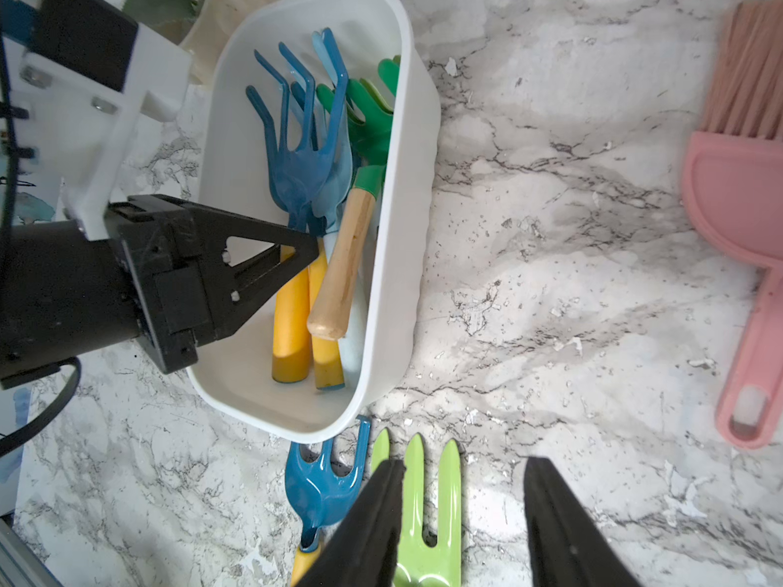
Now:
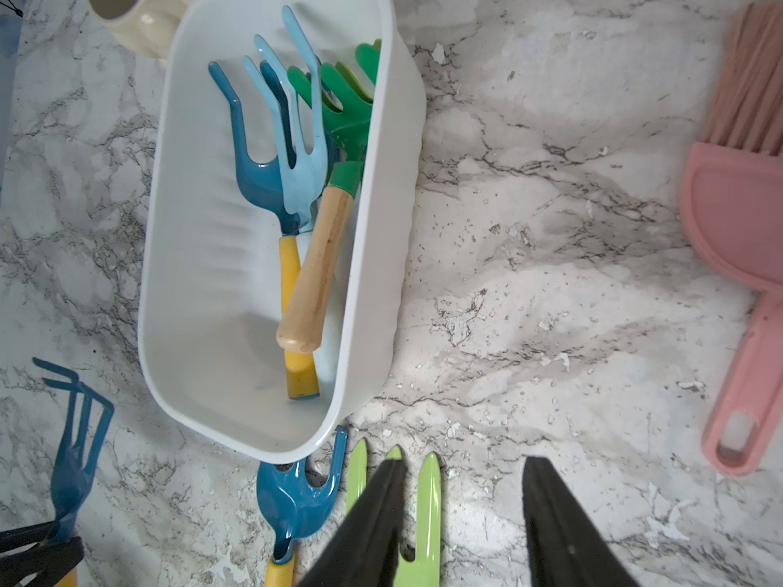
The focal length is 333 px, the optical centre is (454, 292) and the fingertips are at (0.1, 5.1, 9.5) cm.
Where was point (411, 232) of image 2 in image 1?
[428, 230]
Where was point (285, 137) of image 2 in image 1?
[312, 145]
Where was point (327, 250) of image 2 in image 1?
[352, 245]
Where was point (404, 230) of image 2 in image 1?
[422, 228]
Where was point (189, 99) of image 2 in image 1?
[227, 119]
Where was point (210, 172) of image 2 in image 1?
[248, 183]
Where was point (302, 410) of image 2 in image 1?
[329, 399]
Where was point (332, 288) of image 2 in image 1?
[357, 281]
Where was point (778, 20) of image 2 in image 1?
[766, 15]
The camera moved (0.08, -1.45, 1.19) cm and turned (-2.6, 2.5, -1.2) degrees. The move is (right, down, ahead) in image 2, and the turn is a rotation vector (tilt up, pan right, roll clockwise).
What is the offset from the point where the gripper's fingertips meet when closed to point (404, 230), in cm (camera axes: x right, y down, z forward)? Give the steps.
In image 1: (422, 228)
Lens distortion: small
Without the rotation = (422, 228) rotated by (2.6, -2.5, 1.2) degrees = (408, 211)
Shift in y = 211 − 230 = -19 px
Pixels from centre = 211 − 292 = -81 px
Depth = (focal length × move down − pixels from centre × move ahead) / shift = (333 × (-1.45) − (-81) × 1.19) / (-19) = (-482.85 − (-96.39)) / (-19) = -386.46 / (-19) = 20.3 cm
Right of the camera ≈ -3.1 cm
Down from the camera ≈ -3.5 cm
From the fingertips = (right, down, depth) − fingertips = (-3.1, -3.5, 20.3) − (0.1, 5.1, 9.5) = (-3.2, -8.6, 10.8) cm
Would the fingertips close on that exact spot? no
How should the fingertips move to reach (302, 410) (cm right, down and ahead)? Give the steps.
In image 1: (329, 399)
Lens distortion: small
Without the rotation = (329, 399) rotated by (2.6, -2.5, 1.2) degrees = (312, 381)
Shift in y = 381 − 410 = -29 px
Pixels from centre = 381 − 292 = 89 px
Depth = (focal length × move down − pixels from centre × move ahead) / shift = (333 × (-1.45) − 89 × 1.19) / (-29) = (-482.85 − 105.91) / (-29) = -588.76 / (-29) = 20.3 cm
Right of the camera ≈ -9.3 cm
Down from the camera ≈ 6.8 cm
From the fingertips = (right, down, depth) − fingertips = (-9.3, 6.8, 20.3) − (0.1, 5.1, 9.5) = (-9.4, 1.7, 10.8) cm
Would the fingertips close on that exact spot? no
